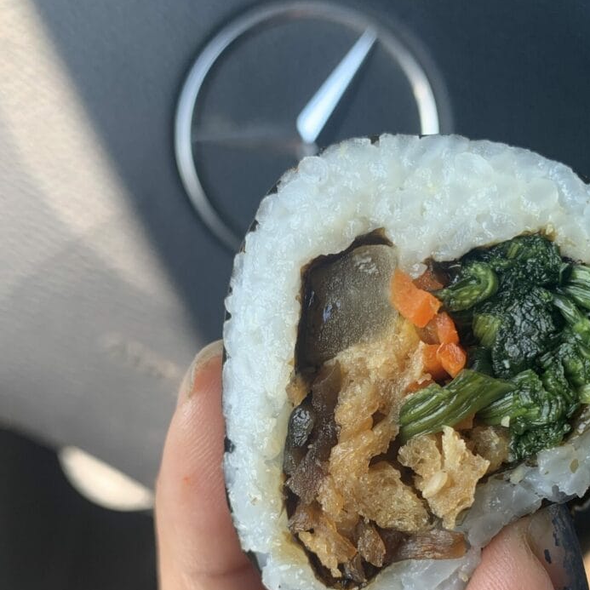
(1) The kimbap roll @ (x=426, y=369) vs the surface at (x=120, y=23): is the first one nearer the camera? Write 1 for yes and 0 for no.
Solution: 1
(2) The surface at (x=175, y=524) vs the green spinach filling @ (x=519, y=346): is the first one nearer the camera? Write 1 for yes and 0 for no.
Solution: 0
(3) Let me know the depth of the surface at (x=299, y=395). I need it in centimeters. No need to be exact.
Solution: 12 cm.
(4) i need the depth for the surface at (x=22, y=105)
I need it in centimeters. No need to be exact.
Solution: 16 cm.
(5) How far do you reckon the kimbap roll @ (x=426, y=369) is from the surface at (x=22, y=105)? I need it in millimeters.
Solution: 77 mm.
